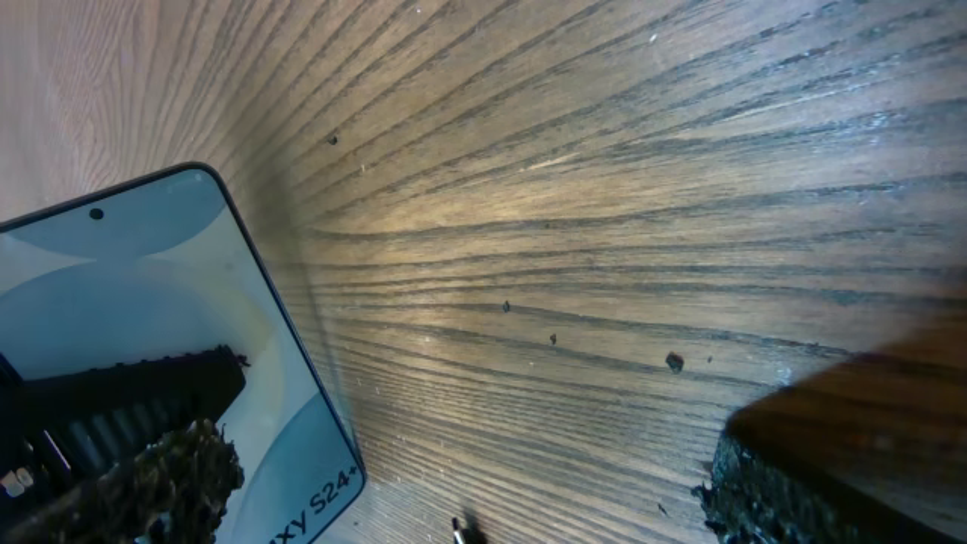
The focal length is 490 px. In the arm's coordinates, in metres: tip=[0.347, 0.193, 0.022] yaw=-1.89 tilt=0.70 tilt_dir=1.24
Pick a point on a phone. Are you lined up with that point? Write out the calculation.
Phone: pixel (136, 284)
Going straight down, the gripper lands at: (571, 369)
Offset right in the image ~ -0.123 m
Offset up in the image ~ 0.005 m
Image right, in the arm's axes = (cos(yaw), sin(yaw)) = (cos(-1.89), sin(-1.89)) = (-0.314, -0.949)
Image up, in the arm's axes = (-sin(yaw), cos(yaw)) = (0.949, -0.314)
Move = offset right * image right + offset up * image up = -0.123 * (-0.314, -0.949) + 0.005 * (0.949, -0.314) = (0.043, 0.115) m
Goal = tip + move = (0.347, 0.193) + (0.043, 0.115) = (0.390, 0.308) m
Distance to move = sqrt(0.043**2 + 0.115**2) = 0.123 m
Lined up (within 0.02 m)? 0.123 >= 0.02, so no
